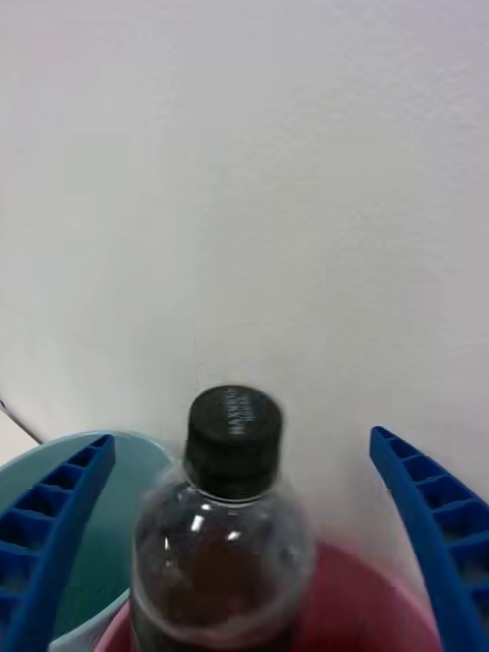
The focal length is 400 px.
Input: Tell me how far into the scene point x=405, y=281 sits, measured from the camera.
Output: 6.2 in
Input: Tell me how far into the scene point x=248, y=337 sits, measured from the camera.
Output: 9.0 in
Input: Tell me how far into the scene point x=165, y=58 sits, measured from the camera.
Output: 7.5 in
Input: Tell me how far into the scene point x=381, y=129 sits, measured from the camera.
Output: 5.5 in
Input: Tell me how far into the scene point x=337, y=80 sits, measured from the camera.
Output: 5.7 in
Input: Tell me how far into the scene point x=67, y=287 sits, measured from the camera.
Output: 14.4 in
